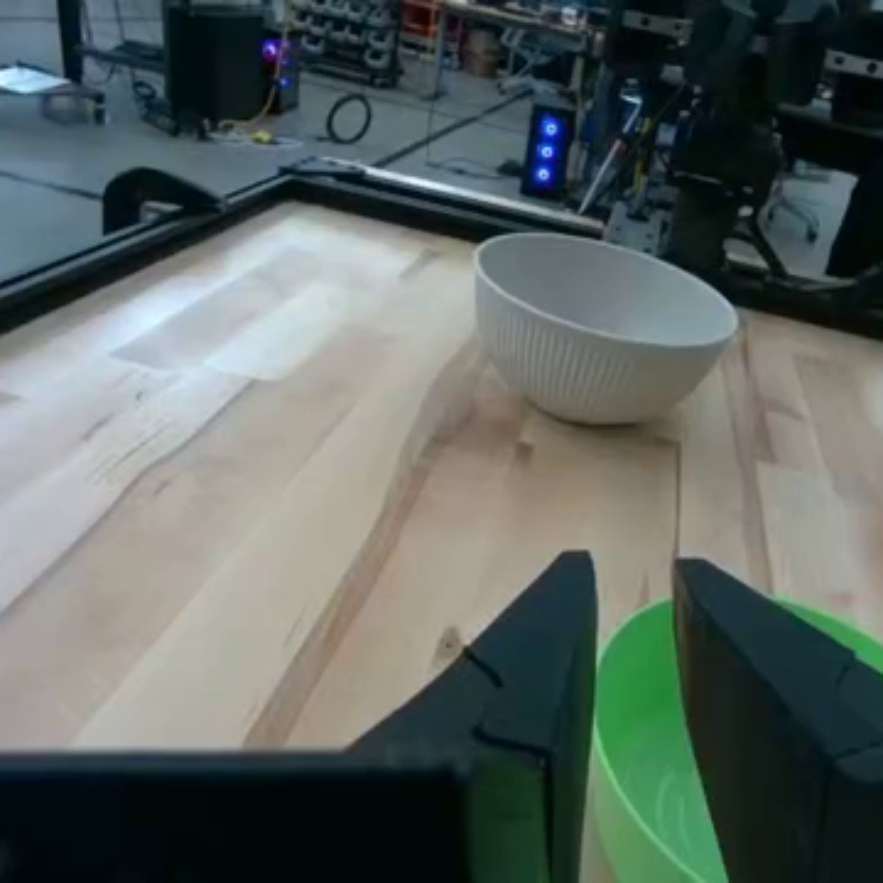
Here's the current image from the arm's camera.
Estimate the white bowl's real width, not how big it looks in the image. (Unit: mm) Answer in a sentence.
I'd put it at 124 mm.
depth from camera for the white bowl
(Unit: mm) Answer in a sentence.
That's 377 mm.
